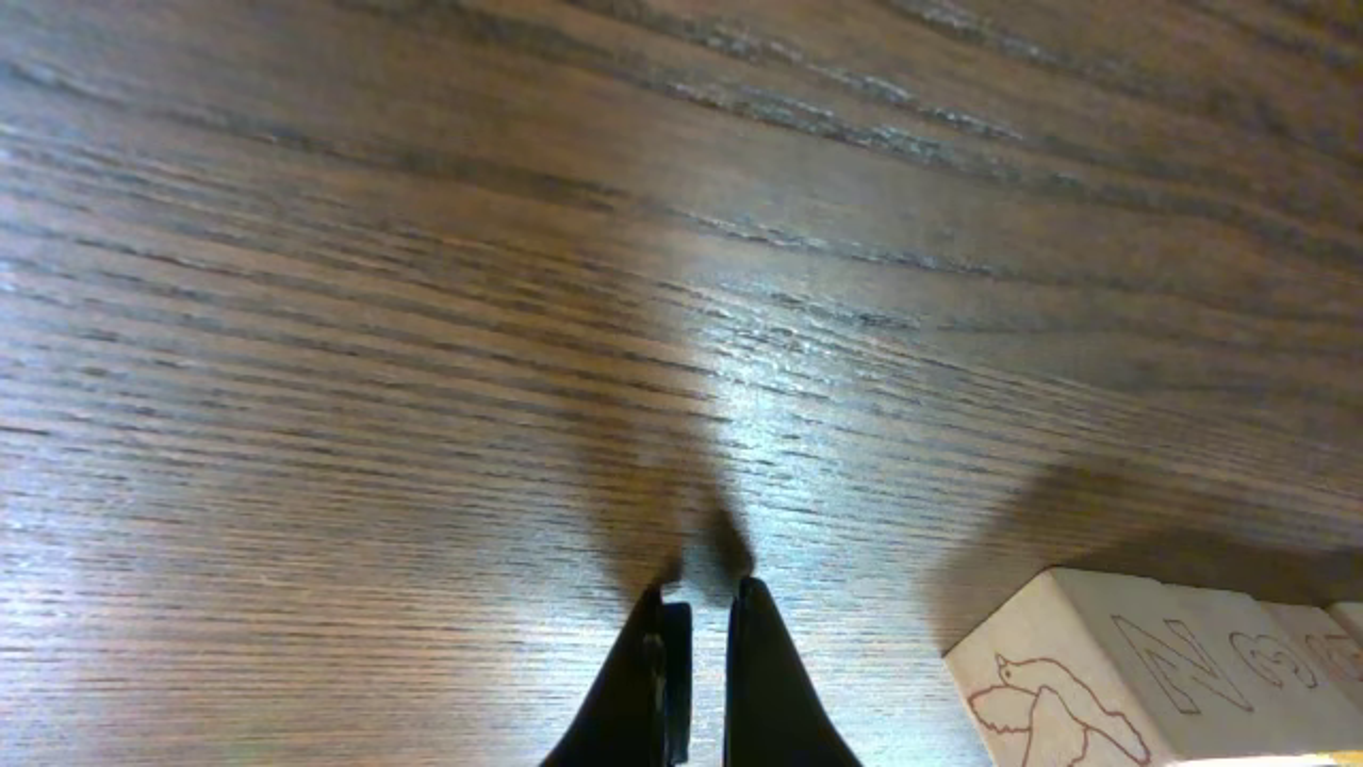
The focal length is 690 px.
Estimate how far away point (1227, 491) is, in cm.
10.7
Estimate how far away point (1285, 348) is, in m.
0.087
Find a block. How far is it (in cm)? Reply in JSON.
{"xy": [1104, 674], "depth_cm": 9.9}
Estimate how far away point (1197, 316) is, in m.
0.080
